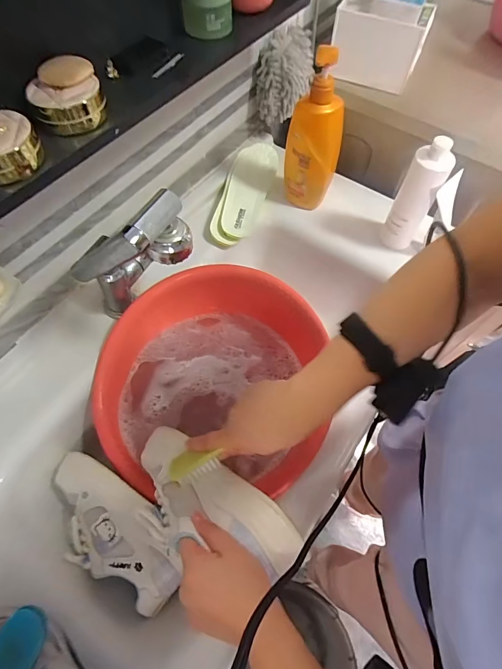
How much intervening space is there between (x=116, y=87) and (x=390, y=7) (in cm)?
49.1

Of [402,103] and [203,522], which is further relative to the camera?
[402,103]

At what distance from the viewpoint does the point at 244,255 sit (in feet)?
2.330

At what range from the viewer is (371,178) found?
762mm

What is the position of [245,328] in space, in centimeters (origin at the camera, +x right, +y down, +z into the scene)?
(-0.9, -1.1, 65.6)

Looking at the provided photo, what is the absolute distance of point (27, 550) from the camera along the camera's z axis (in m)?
0.465

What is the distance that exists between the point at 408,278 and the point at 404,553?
27.0cm

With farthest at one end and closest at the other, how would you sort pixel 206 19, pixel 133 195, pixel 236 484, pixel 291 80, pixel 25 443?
pixel 291 80 > pixel 133 195 > pixel 25 443 > pixel 206 19 > pixel 236 484

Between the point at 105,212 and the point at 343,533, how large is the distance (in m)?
1.173

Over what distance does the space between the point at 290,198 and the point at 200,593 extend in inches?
25.84

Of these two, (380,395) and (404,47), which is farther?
(404,47)

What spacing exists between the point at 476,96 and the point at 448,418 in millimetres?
722

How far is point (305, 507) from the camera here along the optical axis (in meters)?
0.462

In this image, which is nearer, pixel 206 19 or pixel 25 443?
pixel 206 19

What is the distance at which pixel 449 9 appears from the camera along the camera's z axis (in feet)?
2.843

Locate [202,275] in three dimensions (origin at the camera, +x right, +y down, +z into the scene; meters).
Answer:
(-0.078, -0.093, 0.583)

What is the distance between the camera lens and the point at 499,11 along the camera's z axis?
70.4cm

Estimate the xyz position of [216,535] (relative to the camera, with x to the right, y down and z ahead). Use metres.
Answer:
(-0.034, 0.195, 0.353)

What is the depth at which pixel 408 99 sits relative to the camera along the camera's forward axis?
0.688 metres

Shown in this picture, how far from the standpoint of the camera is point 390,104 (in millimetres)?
695

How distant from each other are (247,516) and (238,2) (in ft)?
2.094

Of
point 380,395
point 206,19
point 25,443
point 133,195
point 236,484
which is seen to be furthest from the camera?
point 133,195

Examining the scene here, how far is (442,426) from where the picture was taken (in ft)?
0.993
